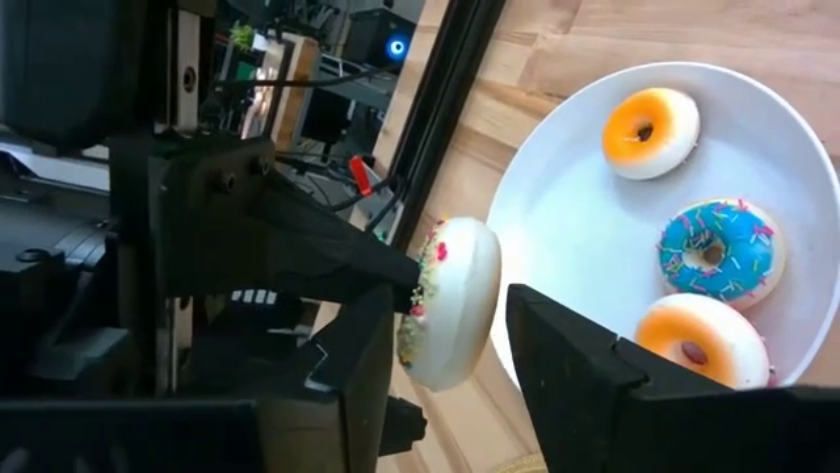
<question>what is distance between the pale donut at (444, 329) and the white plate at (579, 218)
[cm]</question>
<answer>19.3</answer>
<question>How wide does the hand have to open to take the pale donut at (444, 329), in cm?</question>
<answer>2.0</answer>
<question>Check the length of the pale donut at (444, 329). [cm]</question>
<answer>4.4</answer>
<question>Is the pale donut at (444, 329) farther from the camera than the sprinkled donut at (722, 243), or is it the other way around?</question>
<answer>sprinkled donut</answer>
